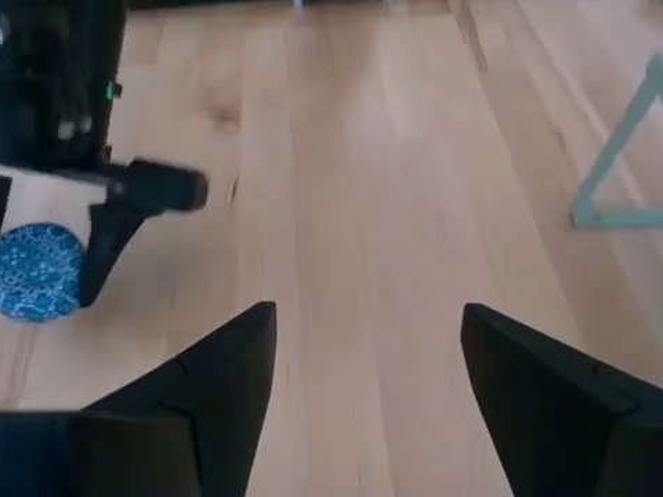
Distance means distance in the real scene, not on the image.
> So how far is point (58, 76) from point (506, 436)?
~24.7 cm
> So how far is point (431, 258) from point (631, 405)?
~27.8 cm
> So how far is point (69, 312) from point (413, 392)?
~23.3 cm
